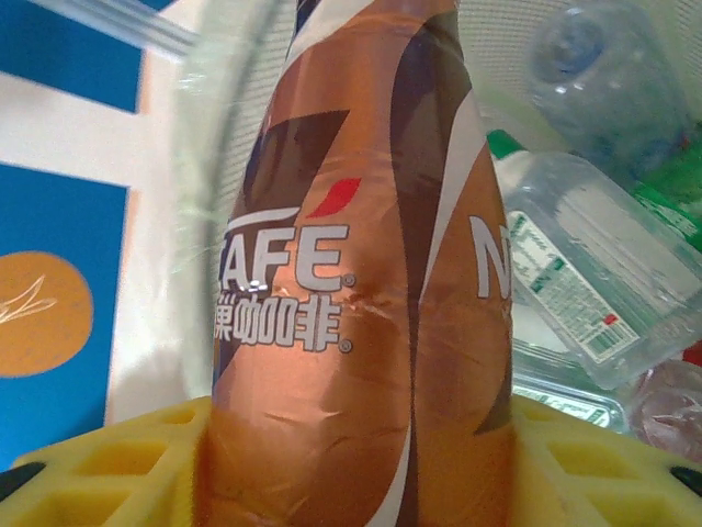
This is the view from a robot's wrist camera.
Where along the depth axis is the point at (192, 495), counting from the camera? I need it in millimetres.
Looks like 73 mm.
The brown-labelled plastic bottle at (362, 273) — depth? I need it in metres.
I'd estimate 0.063 m.
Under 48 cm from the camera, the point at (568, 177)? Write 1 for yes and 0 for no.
1
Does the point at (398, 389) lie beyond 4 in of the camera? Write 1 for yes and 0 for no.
0
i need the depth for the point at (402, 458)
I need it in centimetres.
Estimated at 6.0 cm.
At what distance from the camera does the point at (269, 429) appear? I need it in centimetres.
I'd say 6.3 cm.
